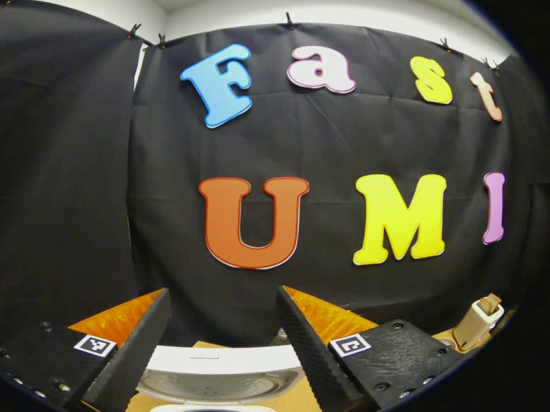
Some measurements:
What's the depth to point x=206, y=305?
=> ~58.3 centimetres
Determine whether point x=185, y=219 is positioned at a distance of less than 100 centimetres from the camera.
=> yes
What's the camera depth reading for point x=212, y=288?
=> ~58.6 centimetres
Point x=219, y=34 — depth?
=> ~59.6 centimetres
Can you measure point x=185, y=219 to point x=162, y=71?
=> ~63.3 centimetres
